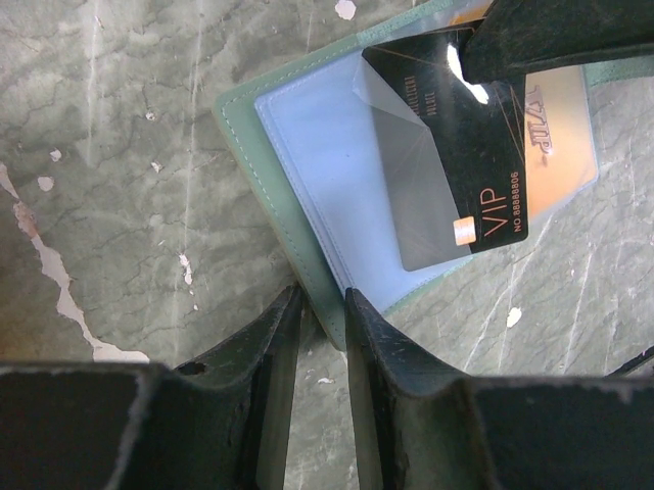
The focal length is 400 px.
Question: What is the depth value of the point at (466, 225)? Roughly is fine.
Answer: around 16cm

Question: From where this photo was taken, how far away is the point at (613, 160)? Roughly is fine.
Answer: around 20cm

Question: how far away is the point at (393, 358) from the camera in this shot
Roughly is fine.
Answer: around 8cm

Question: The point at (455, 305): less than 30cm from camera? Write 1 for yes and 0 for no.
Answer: 1

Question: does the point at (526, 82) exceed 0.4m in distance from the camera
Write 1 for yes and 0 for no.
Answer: 0

